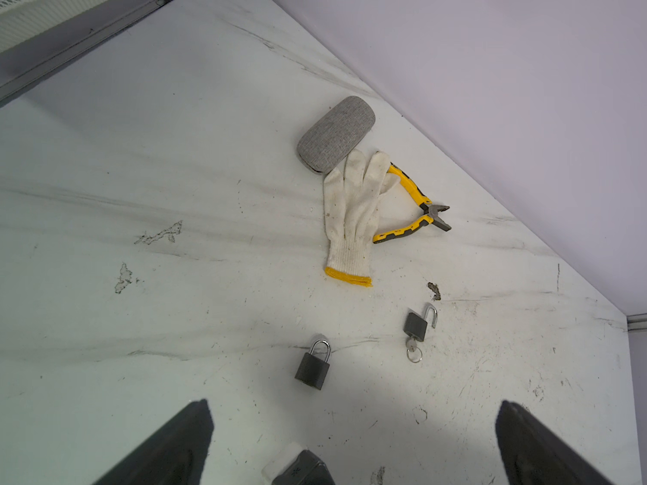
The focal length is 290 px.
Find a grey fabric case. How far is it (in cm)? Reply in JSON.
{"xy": [331, 139], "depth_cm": 41.1}
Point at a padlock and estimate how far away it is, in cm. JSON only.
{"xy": [311, 374], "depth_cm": 32.7}
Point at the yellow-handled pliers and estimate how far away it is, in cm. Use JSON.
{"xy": [431, 209], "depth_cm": 49.7}
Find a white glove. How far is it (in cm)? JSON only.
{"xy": [351, 192], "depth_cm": 43.4}
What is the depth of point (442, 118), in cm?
56.6
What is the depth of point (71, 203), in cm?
28.2
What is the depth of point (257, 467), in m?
0.29
